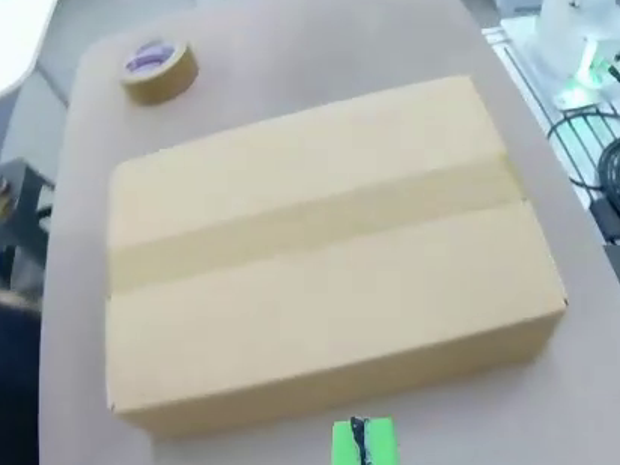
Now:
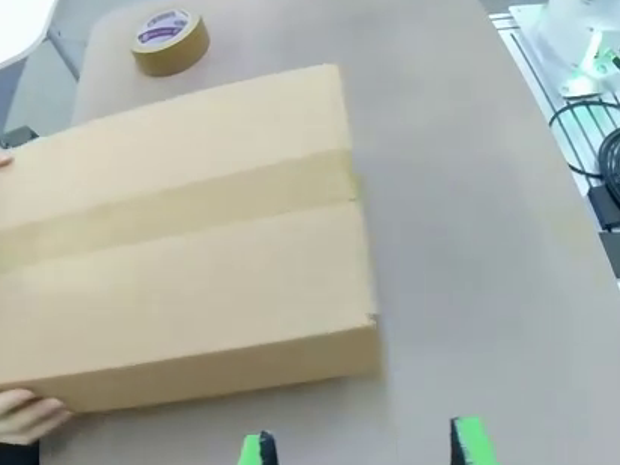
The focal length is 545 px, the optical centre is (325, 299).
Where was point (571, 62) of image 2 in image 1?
[566, 73]
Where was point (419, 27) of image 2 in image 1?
[411, 45]
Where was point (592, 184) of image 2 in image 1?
[593, 196]
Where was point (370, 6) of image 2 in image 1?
[361, 26]
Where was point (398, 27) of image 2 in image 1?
[390, 46]
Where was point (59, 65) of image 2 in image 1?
[52, 96]
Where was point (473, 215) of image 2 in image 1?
hidden
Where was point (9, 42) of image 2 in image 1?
out of view
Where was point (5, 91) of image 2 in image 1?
out of view
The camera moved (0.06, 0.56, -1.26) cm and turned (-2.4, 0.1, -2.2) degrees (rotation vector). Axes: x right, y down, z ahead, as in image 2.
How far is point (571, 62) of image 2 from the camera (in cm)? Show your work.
In image 1: (566, 73)
Lens distortion: too large to triangulate
Estimated depth: about 74.7 cm
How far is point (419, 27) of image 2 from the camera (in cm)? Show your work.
In image 1: (411, 45)
Lens distortion: too large to triangulate
Estimated depth: about 65.2 cm
